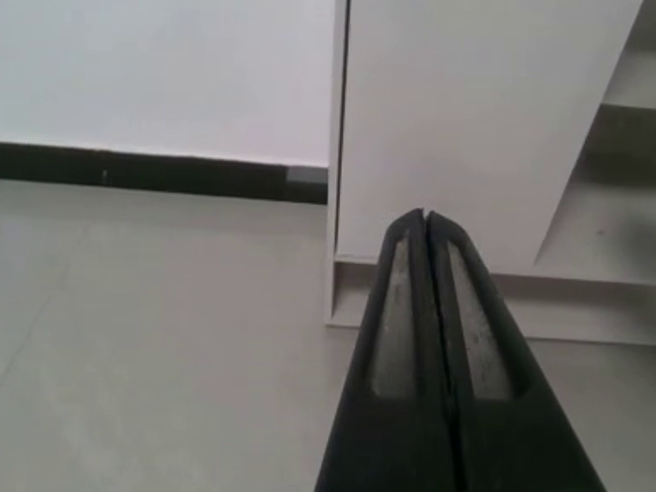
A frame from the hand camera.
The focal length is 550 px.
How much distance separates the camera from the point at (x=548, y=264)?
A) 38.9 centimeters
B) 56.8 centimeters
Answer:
B
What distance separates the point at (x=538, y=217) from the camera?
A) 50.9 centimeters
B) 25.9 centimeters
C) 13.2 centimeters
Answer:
A
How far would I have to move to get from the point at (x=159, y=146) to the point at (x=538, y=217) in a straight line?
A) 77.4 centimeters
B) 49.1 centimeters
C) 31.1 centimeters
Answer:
B
